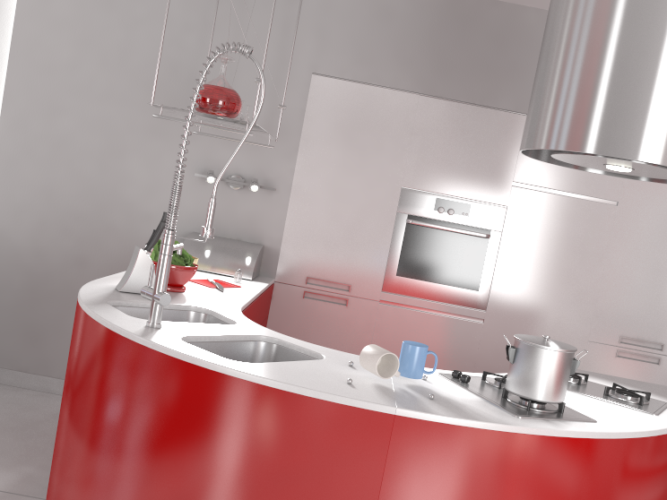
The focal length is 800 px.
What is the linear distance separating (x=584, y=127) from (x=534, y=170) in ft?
6.93

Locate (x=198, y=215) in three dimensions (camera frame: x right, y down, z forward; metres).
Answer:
(-0.75, -0.19, 4.47)

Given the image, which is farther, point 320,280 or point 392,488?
point 320,280

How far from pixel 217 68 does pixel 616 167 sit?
8.34ft

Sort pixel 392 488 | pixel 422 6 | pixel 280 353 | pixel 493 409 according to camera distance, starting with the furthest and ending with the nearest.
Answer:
pixel 422 6
pixel 280 353
pixel 493 409
pixel 392 488

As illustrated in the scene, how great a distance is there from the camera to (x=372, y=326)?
447 centimetres

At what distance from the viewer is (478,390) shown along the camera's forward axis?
96.1 inches

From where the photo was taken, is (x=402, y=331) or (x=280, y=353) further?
(x=402, y=331)

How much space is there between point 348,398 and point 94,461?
915 mm

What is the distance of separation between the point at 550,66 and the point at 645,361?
256 centimetres

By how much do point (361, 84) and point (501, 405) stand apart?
2.53 metres

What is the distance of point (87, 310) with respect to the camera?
2.64 meters

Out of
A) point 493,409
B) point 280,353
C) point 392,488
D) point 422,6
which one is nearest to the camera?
point 392,488

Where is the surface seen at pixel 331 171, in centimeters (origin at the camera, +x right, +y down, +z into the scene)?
(-1, -43, 443)

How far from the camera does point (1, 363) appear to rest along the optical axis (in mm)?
4561

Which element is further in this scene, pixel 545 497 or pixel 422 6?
pixel 422 6

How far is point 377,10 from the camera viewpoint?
172 inches

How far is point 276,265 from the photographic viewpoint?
447 centimetres

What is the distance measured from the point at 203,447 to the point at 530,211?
2747 millimetres

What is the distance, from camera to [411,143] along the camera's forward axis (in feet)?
14.4

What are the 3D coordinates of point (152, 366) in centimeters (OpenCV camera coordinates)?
(-52, 34, 231)

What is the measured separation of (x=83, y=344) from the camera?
263 cm

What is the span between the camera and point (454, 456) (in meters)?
2.08
